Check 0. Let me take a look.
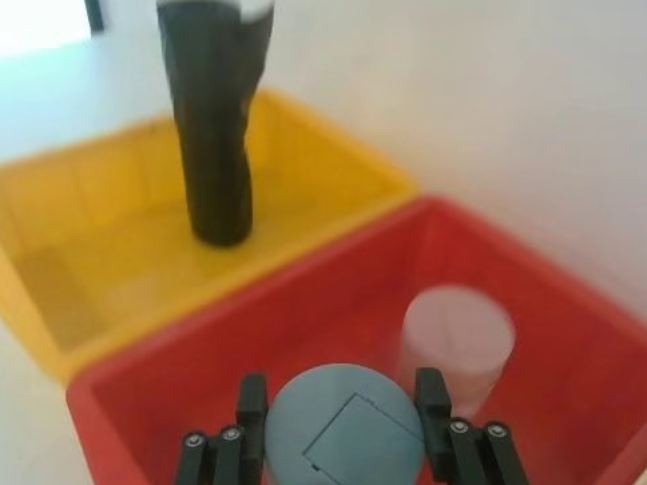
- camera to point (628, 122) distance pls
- Its depth is about 0.295 meters.
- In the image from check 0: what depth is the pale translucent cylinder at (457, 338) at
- Estimated at 0.234 meters.
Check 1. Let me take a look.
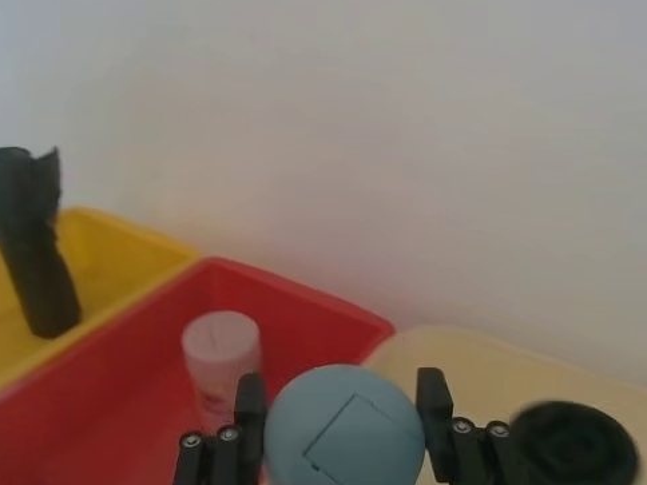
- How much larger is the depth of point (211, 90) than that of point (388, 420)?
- Point (211, 90) sits 0.305 meters further back.
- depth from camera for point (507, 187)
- Point (507, 187) sits about 0.358 meters away.
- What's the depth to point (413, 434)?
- Somewhere near 0.152 meters.
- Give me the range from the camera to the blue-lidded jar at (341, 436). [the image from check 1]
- Maybe 0.149 meters.
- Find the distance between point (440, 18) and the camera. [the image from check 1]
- I'd say 0.338 meters.
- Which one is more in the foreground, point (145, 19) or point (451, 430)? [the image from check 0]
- Should be point (451, 430).
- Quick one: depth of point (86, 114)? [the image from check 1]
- 0.559 meters or so.
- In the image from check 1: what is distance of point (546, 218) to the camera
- 0.352 meters or so.
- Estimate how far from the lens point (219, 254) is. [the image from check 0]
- Roughly 0.380 meters.
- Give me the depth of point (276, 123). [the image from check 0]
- 0.428 meters or so.
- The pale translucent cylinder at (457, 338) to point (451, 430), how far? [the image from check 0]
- Looks like 0.091 meters.
